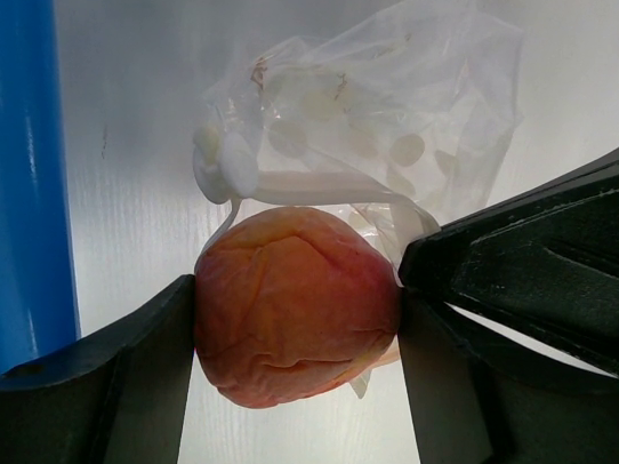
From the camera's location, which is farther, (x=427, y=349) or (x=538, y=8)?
(x=538, y=8)

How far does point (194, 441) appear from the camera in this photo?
29.7 cm

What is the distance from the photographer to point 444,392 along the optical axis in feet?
0.320

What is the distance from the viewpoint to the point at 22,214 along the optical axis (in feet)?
0.300

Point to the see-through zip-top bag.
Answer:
(369, 148)

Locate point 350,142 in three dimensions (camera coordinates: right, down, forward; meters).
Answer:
(0.023, -0.050, 0.249)

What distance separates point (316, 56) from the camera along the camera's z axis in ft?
0.735

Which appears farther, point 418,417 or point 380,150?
point 380,150

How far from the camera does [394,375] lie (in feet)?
1.136

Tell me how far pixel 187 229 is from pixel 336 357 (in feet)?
0.462

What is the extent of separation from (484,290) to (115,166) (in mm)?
173

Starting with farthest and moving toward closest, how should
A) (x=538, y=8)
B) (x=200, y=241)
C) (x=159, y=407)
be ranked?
(x=538, y=8)
(x=200, y=241)
(x=159, y=407)

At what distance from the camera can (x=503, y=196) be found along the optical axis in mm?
312

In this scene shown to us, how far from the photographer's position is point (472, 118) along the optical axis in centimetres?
27.6

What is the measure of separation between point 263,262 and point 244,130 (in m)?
0.119

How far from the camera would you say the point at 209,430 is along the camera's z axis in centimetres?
29.7

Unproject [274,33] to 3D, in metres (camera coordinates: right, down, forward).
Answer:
(-0.017, -0.095, 0.212)

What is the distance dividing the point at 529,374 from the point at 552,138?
0.285 metres

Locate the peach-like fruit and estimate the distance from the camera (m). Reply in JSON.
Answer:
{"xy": [295, 303], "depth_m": 0.116}
